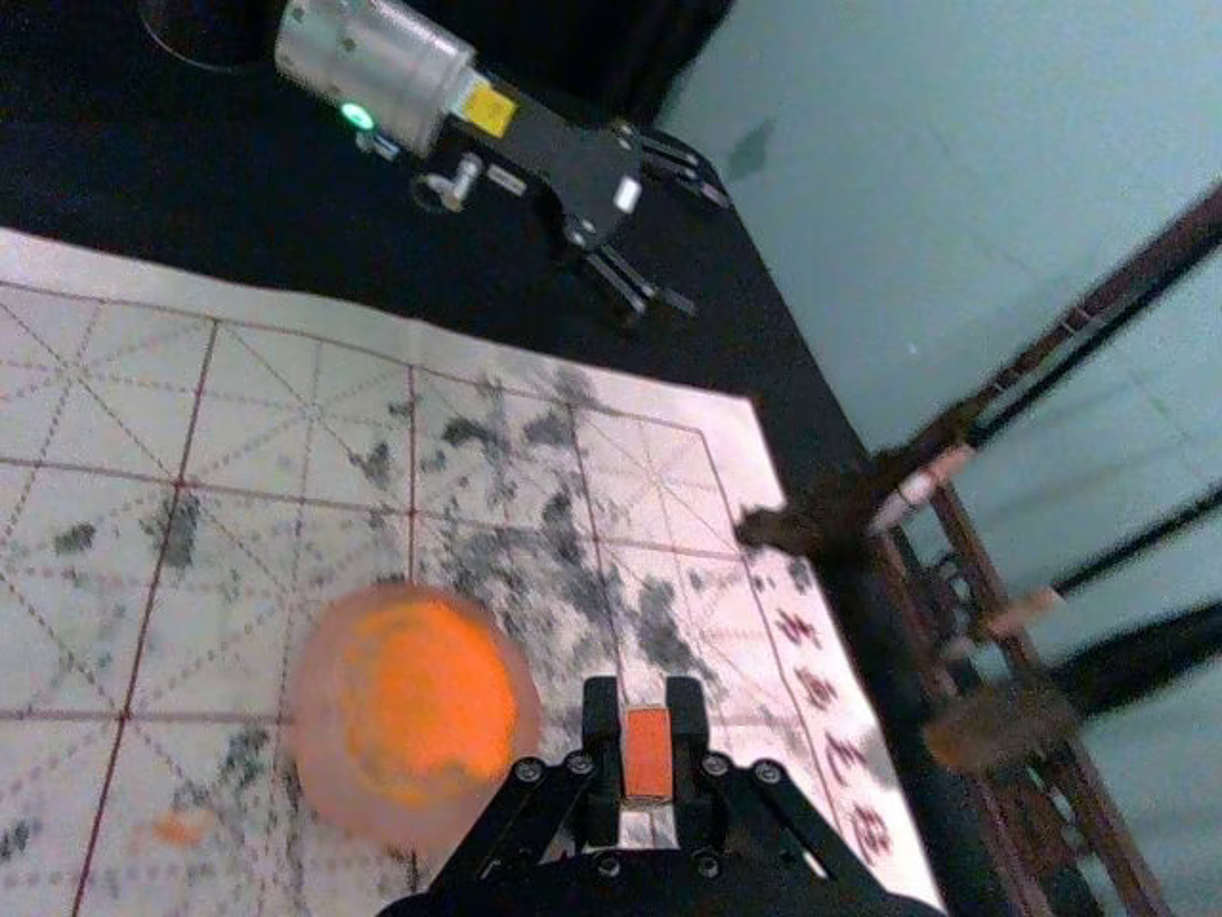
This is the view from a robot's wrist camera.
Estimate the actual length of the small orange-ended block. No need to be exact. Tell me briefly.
It comes to about 2 cm.
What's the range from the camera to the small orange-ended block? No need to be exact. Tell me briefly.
About 15 cm from the camera.
